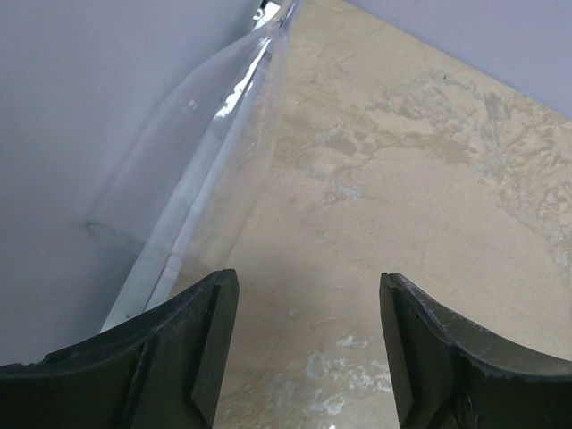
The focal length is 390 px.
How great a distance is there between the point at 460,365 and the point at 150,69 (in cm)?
15.1

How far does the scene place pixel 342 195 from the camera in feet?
0.70

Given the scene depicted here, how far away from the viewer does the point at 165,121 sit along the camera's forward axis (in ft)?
0.57

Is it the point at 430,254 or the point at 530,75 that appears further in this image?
the point at 530,75

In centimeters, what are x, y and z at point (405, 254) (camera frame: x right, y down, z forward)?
(6.7, 2.2, 20.9)

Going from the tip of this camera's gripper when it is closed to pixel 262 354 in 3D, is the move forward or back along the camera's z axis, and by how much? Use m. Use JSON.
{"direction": "forward", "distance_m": 0.030}

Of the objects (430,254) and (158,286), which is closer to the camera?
(158,286)

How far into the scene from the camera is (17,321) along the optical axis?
13.3 centimetres

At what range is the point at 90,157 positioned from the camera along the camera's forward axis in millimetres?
142

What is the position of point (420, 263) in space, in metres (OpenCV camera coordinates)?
(0.076, 0.027, 0.210)

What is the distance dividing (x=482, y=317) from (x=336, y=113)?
14.5 centimetres

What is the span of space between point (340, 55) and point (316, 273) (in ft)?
0.46

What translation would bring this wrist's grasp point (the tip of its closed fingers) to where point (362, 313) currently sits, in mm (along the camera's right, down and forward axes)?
(31, 25, 46)

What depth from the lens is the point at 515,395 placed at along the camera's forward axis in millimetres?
44

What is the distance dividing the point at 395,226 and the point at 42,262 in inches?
6.39

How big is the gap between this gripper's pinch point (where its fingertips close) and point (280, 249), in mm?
49

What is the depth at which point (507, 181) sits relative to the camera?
9.49 inches

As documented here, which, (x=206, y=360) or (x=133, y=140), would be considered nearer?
(x=206, y=360)

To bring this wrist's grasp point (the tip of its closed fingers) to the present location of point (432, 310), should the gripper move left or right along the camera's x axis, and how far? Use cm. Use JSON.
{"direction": "right", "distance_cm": 2.9}

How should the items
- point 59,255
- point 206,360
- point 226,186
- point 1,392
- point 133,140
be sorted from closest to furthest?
point 1,392 < point 206,360 < point 59,255 < point 133,140 < point 226,186

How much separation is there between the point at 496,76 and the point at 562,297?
0.16m

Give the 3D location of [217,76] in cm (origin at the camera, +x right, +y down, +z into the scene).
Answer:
(-3.4, -6.9, 19.7)

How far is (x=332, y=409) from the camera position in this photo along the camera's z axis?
17.7 cm

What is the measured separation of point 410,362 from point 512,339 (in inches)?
5.90

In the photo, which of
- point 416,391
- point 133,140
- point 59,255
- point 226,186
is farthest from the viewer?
point 226,186

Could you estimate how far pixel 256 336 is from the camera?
0.18 meters

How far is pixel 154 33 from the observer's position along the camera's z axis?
151 mm
